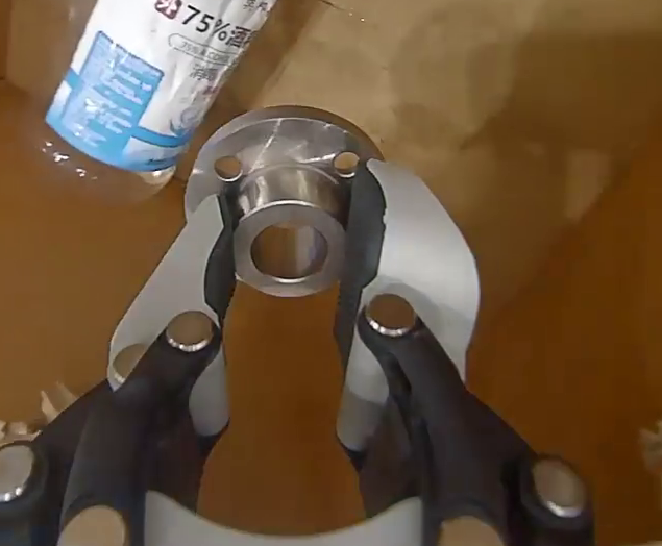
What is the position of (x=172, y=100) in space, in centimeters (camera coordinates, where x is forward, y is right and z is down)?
(17.1, -5.8, -6.1)

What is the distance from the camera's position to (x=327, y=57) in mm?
194

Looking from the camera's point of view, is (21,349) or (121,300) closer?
(21,349)

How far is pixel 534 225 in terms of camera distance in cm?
20.1

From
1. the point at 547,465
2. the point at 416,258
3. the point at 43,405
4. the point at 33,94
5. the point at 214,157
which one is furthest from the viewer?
the point at 33,94

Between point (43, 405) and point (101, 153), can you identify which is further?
point (101, 153)

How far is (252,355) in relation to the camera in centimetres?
19.7

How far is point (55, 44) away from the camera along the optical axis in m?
0.233

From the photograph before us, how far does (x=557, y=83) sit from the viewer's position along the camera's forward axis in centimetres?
17.2

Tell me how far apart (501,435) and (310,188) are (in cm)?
6.9

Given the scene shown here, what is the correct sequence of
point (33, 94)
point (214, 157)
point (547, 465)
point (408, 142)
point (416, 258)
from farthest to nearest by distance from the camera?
point (33, 94), point (408, 142), point (214, 157), point (416, 258), point (547, 465)

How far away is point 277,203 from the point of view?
119mm

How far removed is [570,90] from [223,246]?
0.137 m

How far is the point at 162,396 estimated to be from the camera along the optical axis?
0.077 metres

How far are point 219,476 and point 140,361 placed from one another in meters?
0.088

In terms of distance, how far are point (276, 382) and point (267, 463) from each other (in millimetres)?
33

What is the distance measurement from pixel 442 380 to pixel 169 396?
0.042 meters

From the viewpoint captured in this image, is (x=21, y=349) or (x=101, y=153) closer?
(x=21, y=349)

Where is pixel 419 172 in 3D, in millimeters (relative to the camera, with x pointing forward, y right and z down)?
(207, 35, -41)

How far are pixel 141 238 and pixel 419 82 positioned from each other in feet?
0.432

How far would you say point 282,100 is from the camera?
210 mm

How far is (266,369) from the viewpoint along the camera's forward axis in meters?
0.195

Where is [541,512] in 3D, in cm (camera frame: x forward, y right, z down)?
(7.0, 2.7, 3.1)
